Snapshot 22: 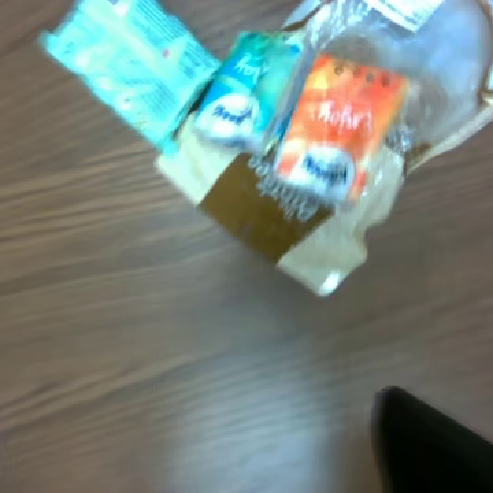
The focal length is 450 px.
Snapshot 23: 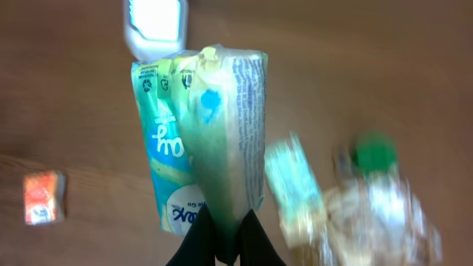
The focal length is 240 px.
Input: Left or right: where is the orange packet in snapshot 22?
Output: right
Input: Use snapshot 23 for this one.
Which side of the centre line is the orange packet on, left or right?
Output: left
